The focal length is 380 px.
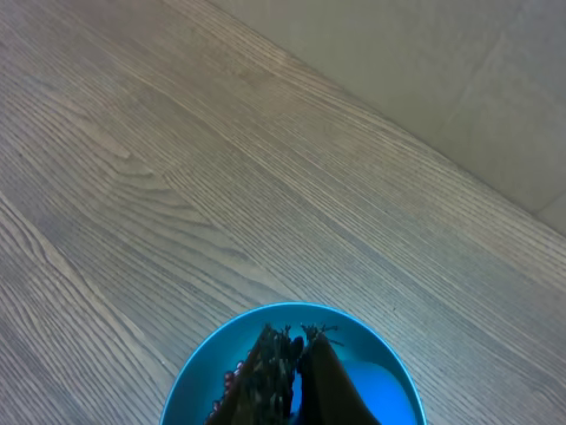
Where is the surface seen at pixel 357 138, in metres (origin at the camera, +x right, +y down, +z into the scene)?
(0.093, -0.091, 0.467)

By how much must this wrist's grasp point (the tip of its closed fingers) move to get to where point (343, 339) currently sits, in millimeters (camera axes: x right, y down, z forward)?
(41, 62, 193)

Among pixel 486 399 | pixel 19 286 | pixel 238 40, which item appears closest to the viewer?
pixel 486 399

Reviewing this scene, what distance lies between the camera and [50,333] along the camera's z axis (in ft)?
1.165

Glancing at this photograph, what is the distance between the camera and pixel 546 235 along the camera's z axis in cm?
41.4

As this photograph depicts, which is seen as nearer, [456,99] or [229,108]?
[456,99]

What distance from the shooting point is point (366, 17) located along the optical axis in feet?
1.345

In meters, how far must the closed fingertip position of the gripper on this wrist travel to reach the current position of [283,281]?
0.290

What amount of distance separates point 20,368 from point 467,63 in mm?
498

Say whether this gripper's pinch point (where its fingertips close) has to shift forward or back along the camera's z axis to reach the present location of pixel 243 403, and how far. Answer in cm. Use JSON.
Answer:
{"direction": "back", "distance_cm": 3.5}

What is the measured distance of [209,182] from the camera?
43.2 cm

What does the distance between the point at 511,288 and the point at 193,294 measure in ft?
1.062

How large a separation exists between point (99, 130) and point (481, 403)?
0.495 meters

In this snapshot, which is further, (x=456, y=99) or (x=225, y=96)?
(x=225, y=96)

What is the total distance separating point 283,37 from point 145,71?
0.620 ft

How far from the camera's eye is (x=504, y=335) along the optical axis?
363 millimetres

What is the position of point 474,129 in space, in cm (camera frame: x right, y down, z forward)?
(21.2, -9.2, 40.9)

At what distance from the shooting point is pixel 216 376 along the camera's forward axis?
0.292m

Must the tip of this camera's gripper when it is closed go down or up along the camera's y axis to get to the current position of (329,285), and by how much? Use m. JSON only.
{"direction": "down", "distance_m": 0.038}

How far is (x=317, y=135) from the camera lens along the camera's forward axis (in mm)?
468

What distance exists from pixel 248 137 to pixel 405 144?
0.193 metres

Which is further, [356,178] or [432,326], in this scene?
[356,178]

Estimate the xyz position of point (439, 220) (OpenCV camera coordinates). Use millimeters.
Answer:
(175, 9, 419)

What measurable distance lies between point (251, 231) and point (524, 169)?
0.989 feet

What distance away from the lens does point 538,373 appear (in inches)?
13.66

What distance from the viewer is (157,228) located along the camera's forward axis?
405mm

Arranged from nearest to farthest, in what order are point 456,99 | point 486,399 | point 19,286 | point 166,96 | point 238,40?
1. point 486,399
2. point 19,286
3. point 456,99
4. point 166,96
5. point 238,40
